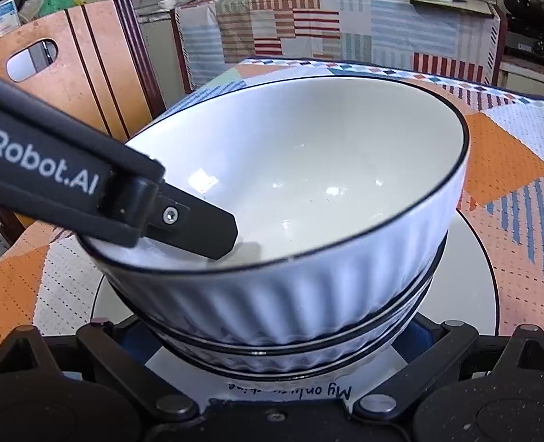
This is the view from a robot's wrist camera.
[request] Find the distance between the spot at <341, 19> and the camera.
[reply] 106.7cm from the camera.
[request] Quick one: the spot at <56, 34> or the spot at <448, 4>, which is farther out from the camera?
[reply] It's the spot at <448, 4>.
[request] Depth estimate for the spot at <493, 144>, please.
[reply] Estimated at 30.3cm.
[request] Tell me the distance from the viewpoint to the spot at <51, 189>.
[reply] It's roughly 6.6cm from the lens.
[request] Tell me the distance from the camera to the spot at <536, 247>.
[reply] Depth: 20.5cm.
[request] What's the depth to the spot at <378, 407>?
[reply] 5.4cm or so.
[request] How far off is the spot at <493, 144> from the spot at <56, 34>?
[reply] Around 65.5cm, point to point.
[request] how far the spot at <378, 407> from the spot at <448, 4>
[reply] The distance is about 116.8cm.
